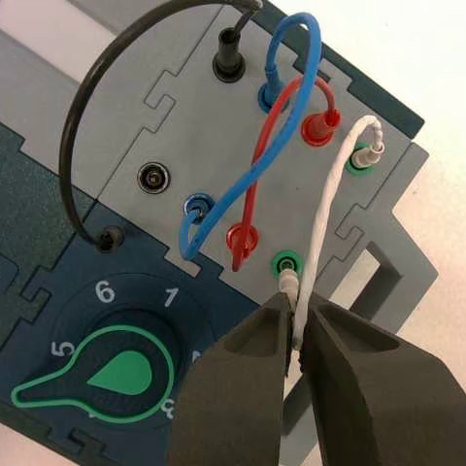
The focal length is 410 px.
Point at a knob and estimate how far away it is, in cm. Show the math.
Pixel: (118, 373)
Edges: (77, 346), (135, 420)
Size in pixels = √((135 - 77)² + (420 - 346)²) = 94 px
Actual size ≈ 3.8 cm
Depth = focal length · actual size / size in pixels = 410 · 3.8 / 94 = 16.6 cm
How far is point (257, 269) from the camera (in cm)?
18.4
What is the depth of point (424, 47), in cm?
26.2
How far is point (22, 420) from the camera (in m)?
0.184
